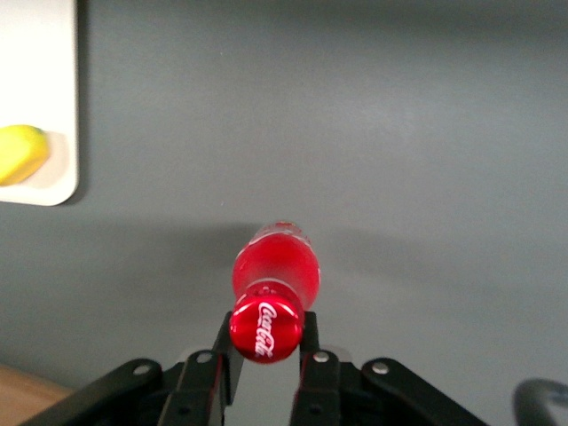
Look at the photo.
the spot at (460, 146) z distance from camera = 405 mm
camera-to-spot at (214, 235) distance = 420 mm
Euclidean the spot at (157, 172)–the spot at (21, 218) = 179 mm
